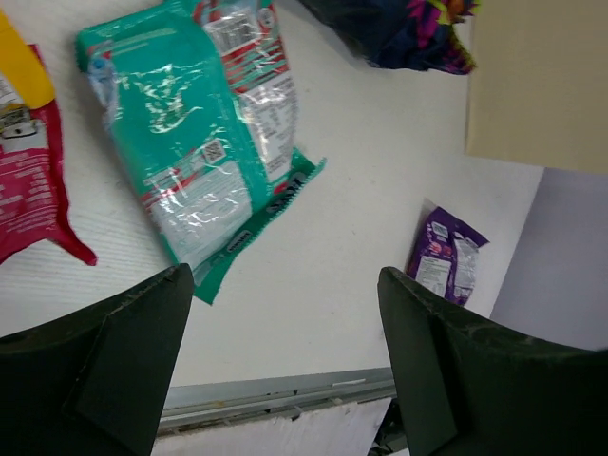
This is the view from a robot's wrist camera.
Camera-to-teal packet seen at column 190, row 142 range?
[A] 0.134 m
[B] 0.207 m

[B]

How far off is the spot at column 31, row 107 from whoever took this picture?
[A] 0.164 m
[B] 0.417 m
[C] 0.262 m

[A]

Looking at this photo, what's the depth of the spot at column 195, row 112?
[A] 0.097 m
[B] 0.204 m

[B]

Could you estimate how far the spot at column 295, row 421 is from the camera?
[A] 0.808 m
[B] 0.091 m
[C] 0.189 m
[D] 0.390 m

[D]

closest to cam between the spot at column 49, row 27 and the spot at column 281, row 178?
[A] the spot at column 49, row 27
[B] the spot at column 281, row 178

[A]

